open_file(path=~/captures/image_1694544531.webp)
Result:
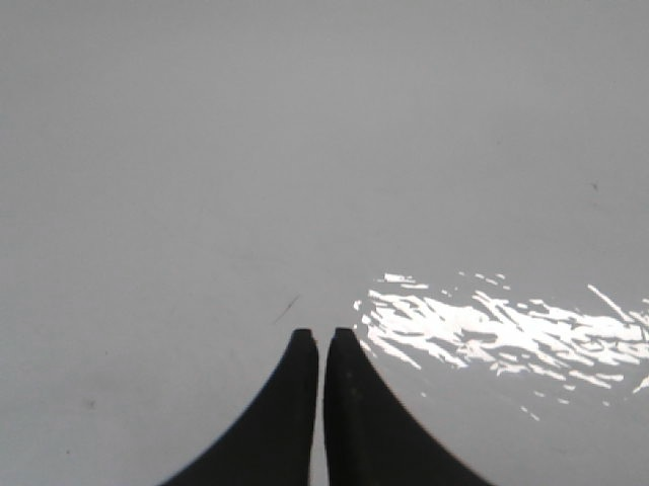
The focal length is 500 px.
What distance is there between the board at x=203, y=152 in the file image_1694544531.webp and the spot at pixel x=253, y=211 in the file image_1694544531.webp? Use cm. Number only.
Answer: 5.0
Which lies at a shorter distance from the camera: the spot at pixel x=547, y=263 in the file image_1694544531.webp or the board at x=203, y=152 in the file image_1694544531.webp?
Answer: spot at pixel x=547, y=263 in the file image_1694544531.webp
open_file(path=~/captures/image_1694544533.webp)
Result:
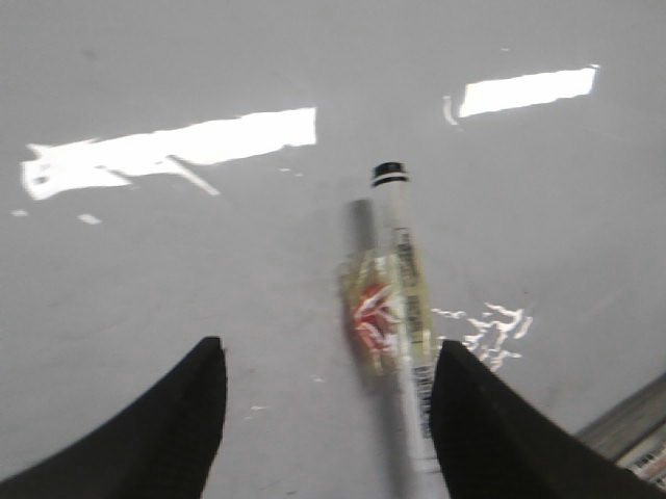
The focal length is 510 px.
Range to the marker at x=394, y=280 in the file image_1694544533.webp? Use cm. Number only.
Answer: 18.9
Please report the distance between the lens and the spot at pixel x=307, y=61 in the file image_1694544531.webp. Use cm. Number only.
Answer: 31.9
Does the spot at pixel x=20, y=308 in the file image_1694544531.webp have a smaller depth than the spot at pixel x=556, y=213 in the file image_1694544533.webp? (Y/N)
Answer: Y
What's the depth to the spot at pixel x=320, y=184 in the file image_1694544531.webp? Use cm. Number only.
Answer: 26.7
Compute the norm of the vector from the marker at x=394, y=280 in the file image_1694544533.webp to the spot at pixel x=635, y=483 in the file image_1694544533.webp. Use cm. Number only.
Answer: 12.4
